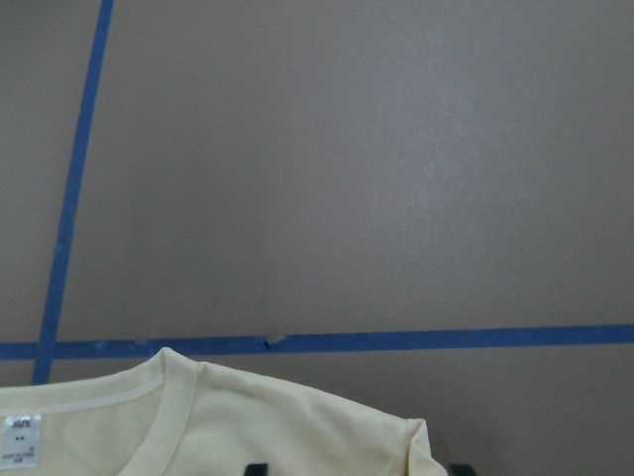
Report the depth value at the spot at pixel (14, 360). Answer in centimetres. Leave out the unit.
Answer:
27.0
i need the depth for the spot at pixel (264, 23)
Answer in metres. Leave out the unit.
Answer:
0.350
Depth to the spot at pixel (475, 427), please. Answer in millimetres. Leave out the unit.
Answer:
244
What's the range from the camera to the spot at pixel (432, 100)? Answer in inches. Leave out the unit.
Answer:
12.5
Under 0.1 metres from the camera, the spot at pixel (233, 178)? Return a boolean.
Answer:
False
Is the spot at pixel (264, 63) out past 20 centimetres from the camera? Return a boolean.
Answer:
True
